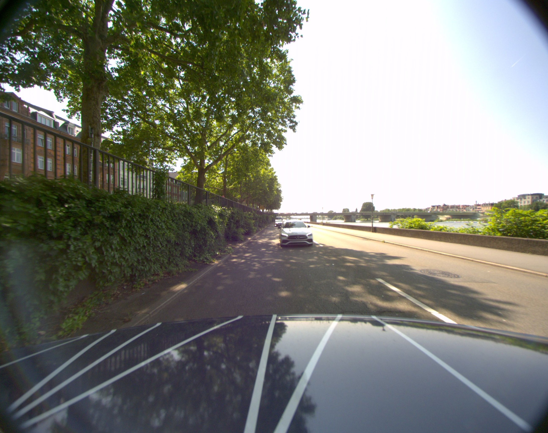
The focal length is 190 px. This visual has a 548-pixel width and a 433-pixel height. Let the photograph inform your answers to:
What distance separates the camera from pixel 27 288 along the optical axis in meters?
2.32

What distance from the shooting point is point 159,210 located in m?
5.01

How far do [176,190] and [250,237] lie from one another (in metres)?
10.4

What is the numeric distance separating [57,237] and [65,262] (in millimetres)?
483

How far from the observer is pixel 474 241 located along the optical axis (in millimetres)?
9668

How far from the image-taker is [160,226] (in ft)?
16.7

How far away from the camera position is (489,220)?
9134mm

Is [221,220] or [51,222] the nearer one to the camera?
[51,222]

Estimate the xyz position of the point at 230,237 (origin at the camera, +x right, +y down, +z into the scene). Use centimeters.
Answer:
(-288, 118, 1234)

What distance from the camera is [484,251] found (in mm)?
9119

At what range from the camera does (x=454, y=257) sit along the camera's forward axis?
7914 millimetres

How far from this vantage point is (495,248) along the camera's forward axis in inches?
344

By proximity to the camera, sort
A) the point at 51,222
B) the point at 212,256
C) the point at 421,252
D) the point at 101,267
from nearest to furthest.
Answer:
1. the point at 51,222
2. the point at 101,267
3. the point at 212,256
4. the point at 421,252

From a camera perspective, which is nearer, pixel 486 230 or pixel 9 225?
pixel 9 225

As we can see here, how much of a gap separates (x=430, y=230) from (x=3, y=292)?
1935 centimetres

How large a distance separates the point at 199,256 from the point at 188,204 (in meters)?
2.13

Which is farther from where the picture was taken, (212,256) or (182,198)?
(212,256)

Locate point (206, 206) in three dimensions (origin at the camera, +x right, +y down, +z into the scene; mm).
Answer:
(-3437, -615, 9656)

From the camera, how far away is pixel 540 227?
849cm

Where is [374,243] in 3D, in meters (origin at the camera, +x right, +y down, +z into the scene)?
(6.81, 1.70, 13.13)

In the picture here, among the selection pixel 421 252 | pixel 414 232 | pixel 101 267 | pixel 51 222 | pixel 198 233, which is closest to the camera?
pixel 51 222

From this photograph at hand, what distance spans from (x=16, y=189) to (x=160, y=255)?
3.27 meters

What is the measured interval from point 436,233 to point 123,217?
607 inches
